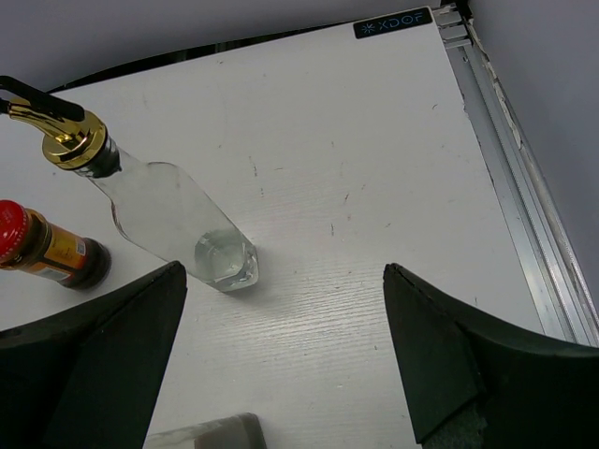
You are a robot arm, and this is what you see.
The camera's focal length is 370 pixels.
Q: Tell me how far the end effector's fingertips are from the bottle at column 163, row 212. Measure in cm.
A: 14.7 centimetres
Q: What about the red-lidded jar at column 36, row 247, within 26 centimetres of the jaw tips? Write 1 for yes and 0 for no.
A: 0
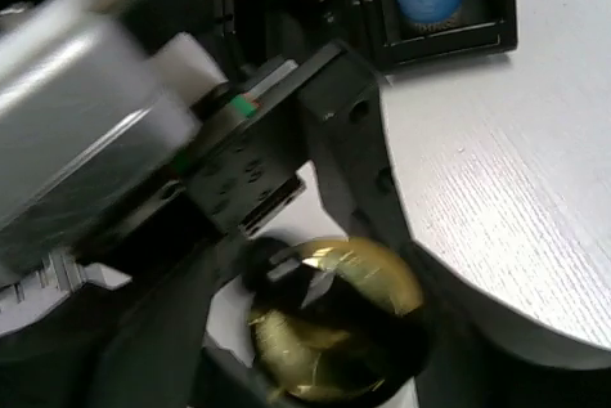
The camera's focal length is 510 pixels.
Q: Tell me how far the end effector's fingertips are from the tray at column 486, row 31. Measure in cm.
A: 33.6 centimetres
